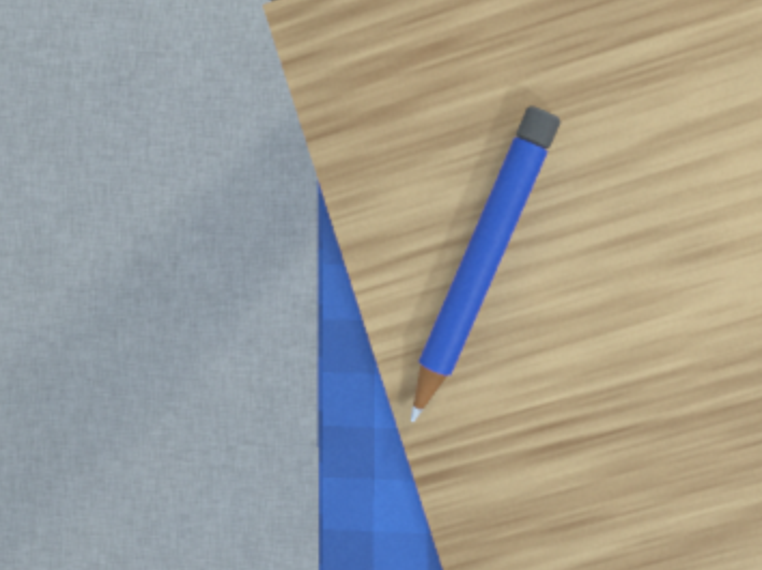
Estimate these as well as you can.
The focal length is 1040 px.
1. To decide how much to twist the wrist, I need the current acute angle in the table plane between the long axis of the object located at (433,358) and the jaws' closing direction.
Approx. 65°.
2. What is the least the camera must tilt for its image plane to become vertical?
Approx. 79°.
